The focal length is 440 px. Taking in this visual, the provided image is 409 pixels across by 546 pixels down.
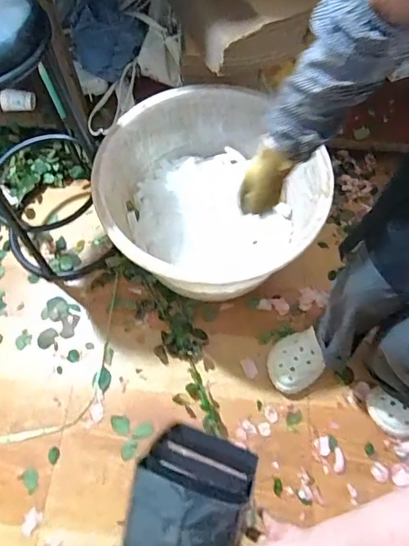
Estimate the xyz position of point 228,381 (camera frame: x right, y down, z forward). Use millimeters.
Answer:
(63, 265, 1212)

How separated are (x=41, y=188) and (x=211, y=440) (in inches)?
40.12

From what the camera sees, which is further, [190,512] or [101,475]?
[101,475]

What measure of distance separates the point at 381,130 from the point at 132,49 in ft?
2.753

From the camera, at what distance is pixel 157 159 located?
1.261 meters

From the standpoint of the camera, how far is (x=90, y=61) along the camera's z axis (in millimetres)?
1261

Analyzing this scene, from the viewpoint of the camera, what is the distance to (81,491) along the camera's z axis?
114.2 centimetres

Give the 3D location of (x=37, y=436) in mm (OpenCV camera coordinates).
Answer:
(-412, 385, 1183)

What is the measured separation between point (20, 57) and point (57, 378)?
2.732 feet

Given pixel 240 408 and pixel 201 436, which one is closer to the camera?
pixel 201 436

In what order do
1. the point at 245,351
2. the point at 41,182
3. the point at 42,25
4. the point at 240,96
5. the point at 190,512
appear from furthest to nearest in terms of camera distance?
the point at 41,182 > the point at 245,351 > the point at 240,96 > the point at 42,25 > the point at 190,512

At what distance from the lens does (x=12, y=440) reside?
1182 millimetres

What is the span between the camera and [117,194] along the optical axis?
45.08 inches

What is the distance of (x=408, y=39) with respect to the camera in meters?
0.433

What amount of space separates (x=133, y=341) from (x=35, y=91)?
82.0 centimetres

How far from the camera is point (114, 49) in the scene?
1.280 m

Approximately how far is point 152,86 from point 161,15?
0.225 meters

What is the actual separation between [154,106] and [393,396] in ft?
3.051

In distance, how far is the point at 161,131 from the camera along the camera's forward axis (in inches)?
46.34

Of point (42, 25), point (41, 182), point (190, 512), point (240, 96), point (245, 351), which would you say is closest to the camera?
point (190, 512)

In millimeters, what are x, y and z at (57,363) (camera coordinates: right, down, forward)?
(-395, 226, 1243)

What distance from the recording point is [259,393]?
1.209m

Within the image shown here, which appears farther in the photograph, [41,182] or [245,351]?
[41,182]
